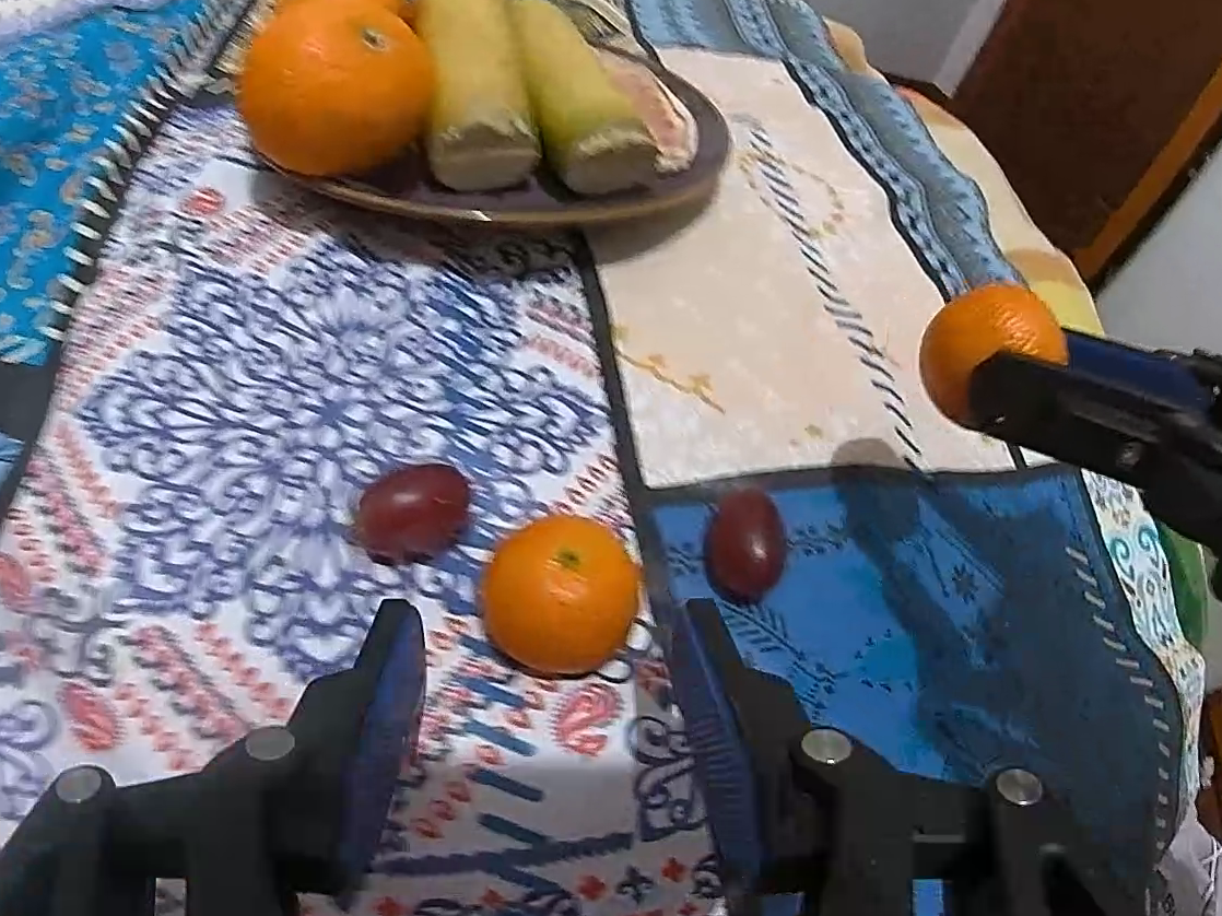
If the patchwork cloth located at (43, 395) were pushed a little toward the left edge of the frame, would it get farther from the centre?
yes
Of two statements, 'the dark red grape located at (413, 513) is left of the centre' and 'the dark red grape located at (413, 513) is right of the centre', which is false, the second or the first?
the second
